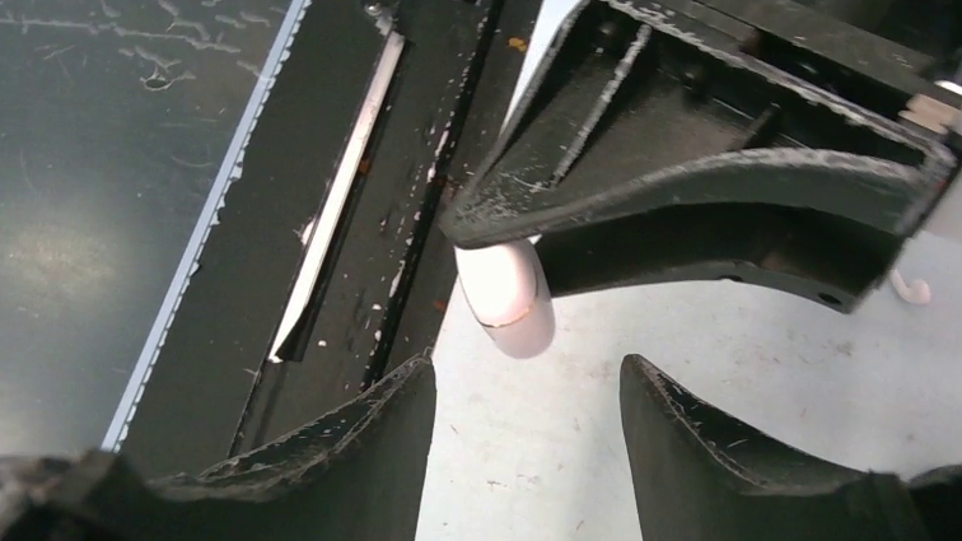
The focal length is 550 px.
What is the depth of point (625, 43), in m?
0.152
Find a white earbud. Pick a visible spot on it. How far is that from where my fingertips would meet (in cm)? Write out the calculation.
Where the fingertips would meet: pixel (524, 367), depth ≈ 14.9 cm
White earbud: pixel (501, 275), depth ≈ 16.7 cm
Ahead = object depth - fingertip depth = 16.7 - 14.9 = 1.8 cm
Right of the fingertips ≈ -0.7 cm
Down from the fingertips ≈ -2.6 cm
Total distance = sqrt(ahead^2 + right^2 + down^2) = sqrt(1.8^2 + (-0.7)^2 + (-2.6)^2) = 3.2 cm
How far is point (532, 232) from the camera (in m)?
0.157
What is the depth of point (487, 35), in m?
0.394
